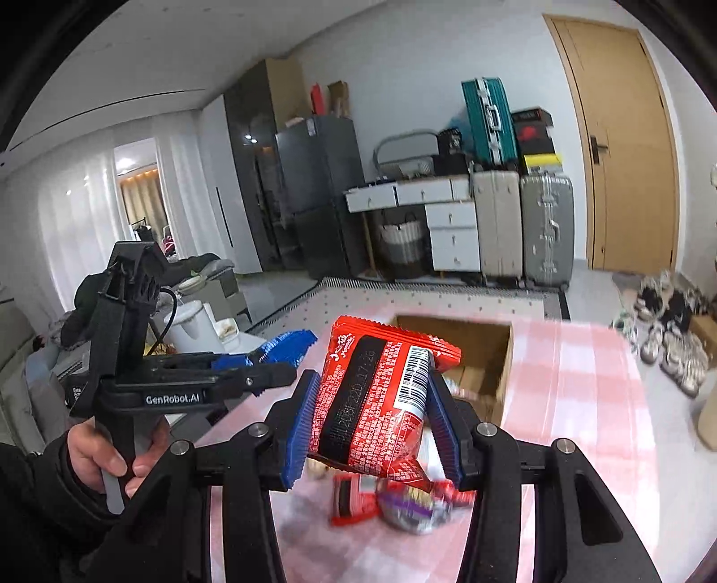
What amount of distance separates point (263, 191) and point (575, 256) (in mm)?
3607

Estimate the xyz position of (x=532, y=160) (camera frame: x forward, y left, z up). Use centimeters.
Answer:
(154.9, -119.8, 109.6)

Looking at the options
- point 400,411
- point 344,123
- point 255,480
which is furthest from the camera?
point 344,123

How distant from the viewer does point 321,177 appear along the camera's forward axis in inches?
95.77

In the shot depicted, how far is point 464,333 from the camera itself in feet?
1.484

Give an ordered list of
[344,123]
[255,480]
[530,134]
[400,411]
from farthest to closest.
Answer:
1. [344,123]
2. [530,134]
3. [400,411]
4. [255,480]

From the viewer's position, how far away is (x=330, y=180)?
2.396m

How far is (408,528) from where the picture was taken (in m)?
0.223

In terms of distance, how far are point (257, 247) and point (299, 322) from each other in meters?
1.978

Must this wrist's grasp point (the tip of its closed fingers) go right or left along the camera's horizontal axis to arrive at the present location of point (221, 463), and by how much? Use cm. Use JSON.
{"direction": "left", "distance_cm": 4.5}

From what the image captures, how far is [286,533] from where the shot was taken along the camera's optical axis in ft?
0.822

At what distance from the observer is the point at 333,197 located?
2.471 m

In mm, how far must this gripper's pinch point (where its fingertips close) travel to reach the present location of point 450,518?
228

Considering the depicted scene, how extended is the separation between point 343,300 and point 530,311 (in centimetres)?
150.7

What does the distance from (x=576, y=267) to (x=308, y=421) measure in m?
2.901

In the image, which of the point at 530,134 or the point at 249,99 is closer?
the point at 530,134

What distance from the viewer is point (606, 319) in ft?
4.309

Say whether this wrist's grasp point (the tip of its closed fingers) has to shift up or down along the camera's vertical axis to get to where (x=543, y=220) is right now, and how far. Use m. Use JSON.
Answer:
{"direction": "up", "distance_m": 0.658}

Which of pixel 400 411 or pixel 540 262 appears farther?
pixel 540 262

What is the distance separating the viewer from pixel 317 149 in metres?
2.295

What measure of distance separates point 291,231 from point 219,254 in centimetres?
150.7

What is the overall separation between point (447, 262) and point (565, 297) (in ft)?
3.306

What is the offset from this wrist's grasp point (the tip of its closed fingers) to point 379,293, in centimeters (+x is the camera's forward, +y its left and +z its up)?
(221.8, -8.4, 17.0)

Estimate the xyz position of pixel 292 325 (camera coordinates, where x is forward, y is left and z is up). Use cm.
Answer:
(212.3, 60.5, -12.4)

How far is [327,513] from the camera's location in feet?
0.911

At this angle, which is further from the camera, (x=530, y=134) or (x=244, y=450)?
(x=530, y=134)

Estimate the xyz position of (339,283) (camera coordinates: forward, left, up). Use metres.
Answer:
(2.802, 0.301, 0.271)
